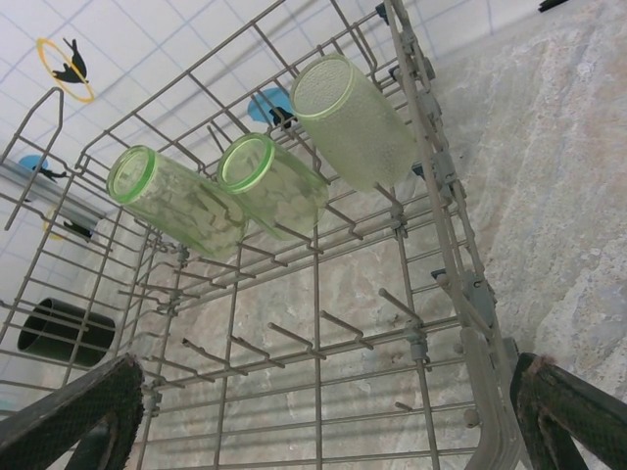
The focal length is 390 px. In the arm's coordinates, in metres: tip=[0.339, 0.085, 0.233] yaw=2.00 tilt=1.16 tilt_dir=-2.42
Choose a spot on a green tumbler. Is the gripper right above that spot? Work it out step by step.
Green tumbler: at (272, 185)
Spot straight below the gripper: (513, 454)
Gap right in the image ≈ -0.126 m
Gap up in the image ≈ 0.212 m
Image right, in the arm's axes = (cos(yaw), sin(yaw)) = (cos(2.00), sin(2.00)) = (-0.416, 0.909)
Image up, in the arm's axes = (-sin(yaw), cos(yaw)) = (-0.909, -0.416)
Move = gap right * image right + gap up * image up = -0.126 * (-0.416, 0.909) + 0.212 * (-0.909, -0.416) = (-0.140, -0.203) m
Target = tip + move = (0.339, 0.085) + (-0.140, -0.203) = (0.199, -0.118) m
Length of the move = sqrt((-0.140)^2 + (-0.203)^2) = 0.247 m
Lined up (within 0.02 m)? 0.247 >= 0.02, so no
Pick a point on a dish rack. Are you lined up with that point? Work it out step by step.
Dish rack: at (306, 389)
Spot straight below the gripper: (513, 454)
Gap right in the image ≈ -0.164 m
Gap up in the image ≈ 0.062 m
Image right, in the arm's axes = (cos(yaw), sin(yaw)) = (cos(2.00), sin(2.00)) = (-0.416, 0.909)
Image up, in the arm's axes = (-sin(yaw), cos(yaw)) = (-0.909, -0.416)
Move = gap right * image right + gap up * image up = -0.164 * (-0.416, 0.909) + 0.062 * (-0.909, -0.416) = (0.012, -0.175) m
Target = tip + move = (0.339, 0.085) + (0.012, -0.175) = (0.351, -0.090) m
Length of the move = sqrt(0.012^2 + (-0.175)^2) = 0.175 m
Lined up (within 0.02 m)? 0.175 >= 0.02, so no
